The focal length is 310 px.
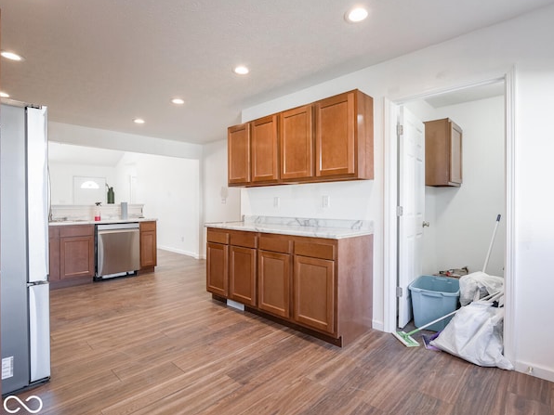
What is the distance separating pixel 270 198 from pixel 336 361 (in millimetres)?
2002

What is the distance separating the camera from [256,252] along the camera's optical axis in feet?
10.0

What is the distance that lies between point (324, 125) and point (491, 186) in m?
2.35

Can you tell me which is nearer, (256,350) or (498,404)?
(498,404)

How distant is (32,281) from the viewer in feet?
6.23

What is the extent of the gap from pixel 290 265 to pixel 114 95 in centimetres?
283

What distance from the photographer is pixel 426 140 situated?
359 cm

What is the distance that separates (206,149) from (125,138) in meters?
1.59

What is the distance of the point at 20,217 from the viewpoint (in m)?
1.86

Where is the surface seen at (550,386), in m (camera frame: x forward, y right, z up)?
(1.88, 1.72, -1.13)

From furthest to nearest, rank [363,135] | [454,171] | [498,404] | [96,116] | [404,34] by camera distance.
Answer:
[96,116] → [454,171] → [363,135] → [404,34] → [498,404]

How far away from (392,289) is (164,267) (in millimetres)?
4302

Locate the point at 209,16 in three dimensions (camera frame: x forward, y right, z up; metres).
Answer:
(2.07, -0.45, 1.28)

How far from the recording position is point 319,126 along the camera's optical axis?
2825 millimetres

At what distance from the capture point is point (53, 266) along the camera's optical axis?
13.8ft

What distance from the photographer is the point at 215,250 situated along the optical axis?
357cm

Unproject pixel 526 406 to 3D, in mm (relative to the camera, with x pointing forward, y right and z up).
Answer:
(1702, 1418, -1130)

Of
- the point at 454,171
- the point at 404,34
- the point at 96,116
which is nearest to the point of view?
the point at 404,34

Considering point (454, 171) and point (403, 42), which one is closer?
point (403, 42)

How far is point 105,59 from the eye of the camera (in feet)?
8.88

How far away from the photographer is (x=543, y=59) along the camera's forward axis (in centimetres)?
198

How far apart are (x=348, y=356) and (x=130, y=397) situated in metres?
1.49

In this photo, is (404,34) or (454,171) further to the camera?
(454,171)
